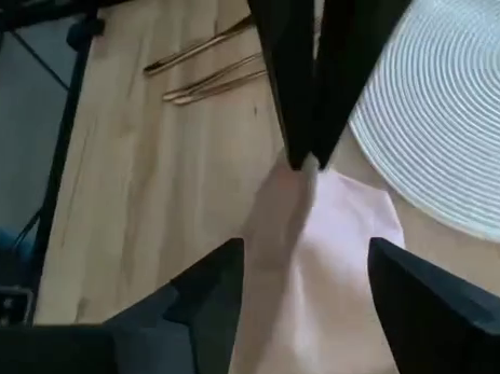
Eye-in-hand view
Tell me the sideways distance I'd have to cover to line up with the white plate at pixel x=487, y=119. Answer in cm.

17.8 cm to the right

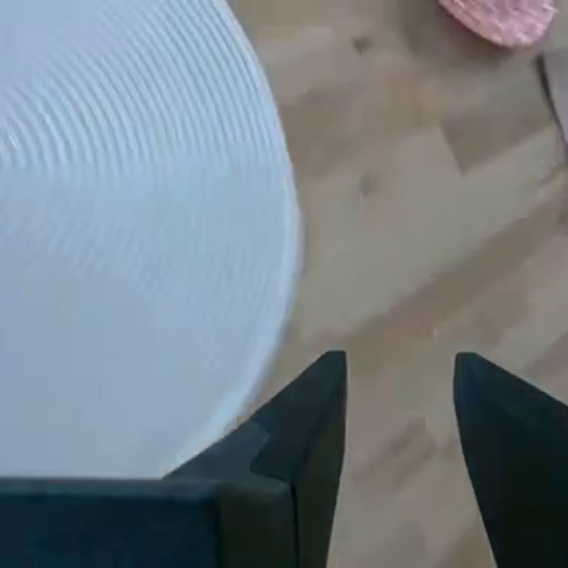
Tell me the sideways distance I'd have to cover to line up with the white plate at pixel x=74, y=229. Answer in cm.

14.8 cm to the left

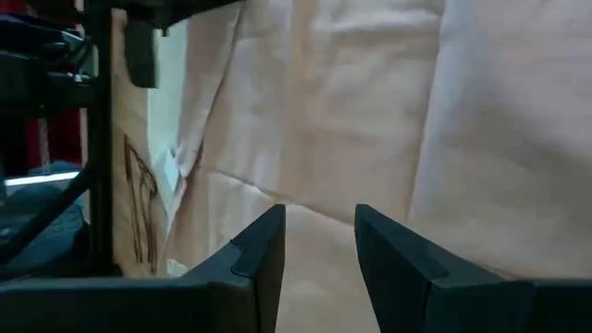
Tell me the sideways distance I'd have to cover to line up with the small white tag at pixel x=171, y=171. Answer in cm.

18.0 cm to the left

